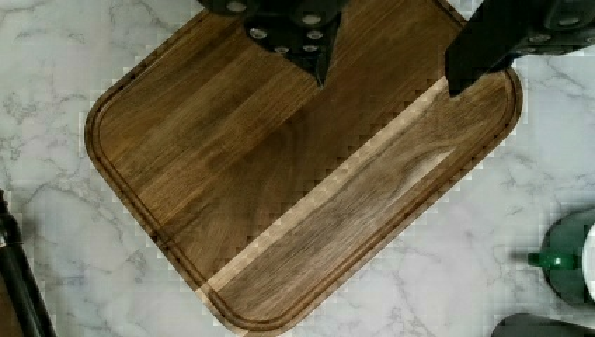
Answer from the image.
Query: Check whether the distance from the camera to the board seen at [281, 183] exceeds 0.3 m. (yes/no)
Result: yes
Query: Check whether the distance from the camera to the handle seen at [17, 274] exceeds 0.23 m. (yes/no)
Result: yes
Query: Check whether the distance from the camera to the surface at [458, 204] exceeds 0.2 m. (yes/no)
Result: yes
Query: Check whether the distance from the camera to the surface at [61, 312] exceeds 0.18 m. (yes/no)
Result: yes
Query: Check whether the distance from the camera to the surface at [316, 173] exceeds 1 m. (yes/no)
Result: no
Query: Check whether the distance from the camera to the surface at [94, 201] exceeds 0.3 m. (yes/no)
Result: yes
